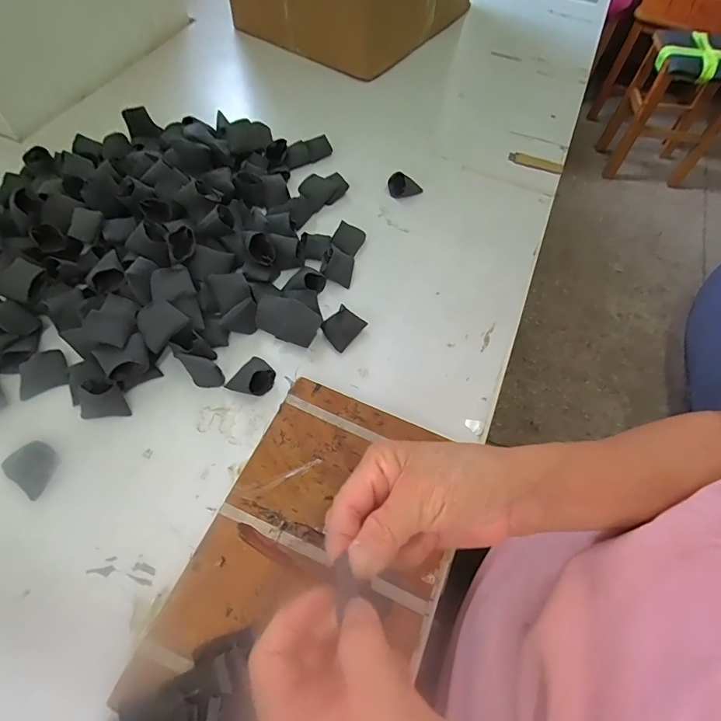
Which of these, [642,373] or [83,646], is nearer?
[83,646]

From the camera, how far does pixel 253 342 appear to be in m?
0.45

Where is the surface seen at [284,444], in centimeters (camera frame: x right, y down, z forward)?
(-6.7, 7.4, 38.5)

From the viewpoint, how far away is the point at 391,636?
0.32 metres

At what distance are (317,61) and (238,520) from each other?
0.77 m

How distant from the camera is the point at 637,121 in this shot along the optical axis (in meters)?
1.59

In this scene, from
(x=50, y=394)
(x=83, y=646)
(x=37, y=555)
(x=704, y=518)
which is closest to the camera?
(x=704, y=518)

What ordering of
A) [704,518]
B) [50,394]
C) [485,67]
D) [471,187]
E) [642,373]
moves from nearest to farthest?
[704,518] < [50,394] < [471,187] < [485,67] < [642,373]

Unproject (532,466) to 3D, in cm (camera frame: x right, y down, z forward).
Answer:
(9.7, 6.0, 24.5)

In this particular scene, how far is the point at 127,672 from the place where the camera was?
298 millimetres

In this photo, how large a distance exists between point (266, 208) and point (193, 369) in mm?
249

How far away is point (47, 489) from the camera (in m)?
0.37

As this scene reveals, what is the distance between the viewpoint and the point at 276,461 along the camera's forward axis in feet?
1.23

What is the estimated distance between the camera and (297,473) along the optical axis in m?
0.37

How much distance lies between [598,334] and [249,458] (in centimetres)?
134.0

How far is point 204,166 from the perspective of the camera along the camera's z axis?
0.52 m

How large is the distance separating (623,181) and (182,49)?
165.3cm

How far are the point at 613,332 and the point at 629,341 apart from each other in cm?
5.4

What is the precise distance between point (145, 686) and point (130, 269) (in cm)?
33.7

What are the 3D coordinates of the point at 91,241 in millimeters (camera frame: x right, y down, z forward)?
(-289, -128, 468)

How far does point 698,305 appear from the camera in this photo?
127.5cm
